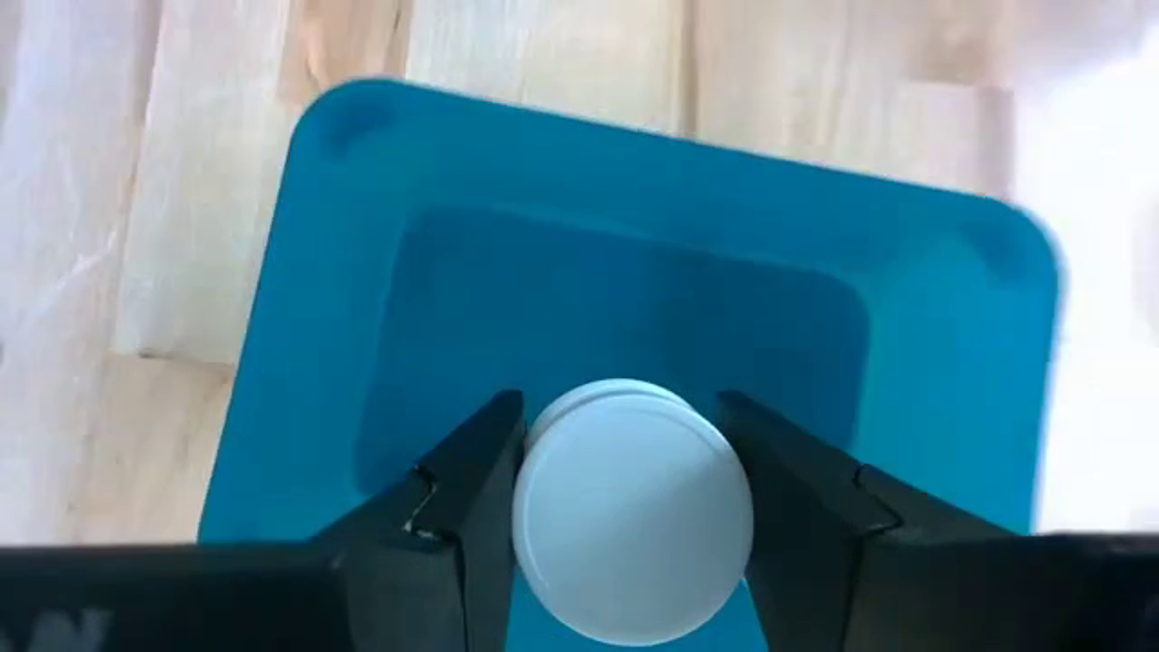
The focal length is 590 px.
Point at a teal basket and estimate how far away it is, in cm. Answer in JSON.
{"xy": [533, 252], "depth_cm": 20.2}
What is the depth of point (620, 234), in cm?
20.3
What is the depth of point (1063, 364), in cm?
20.6
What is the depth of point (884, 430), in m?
0.194
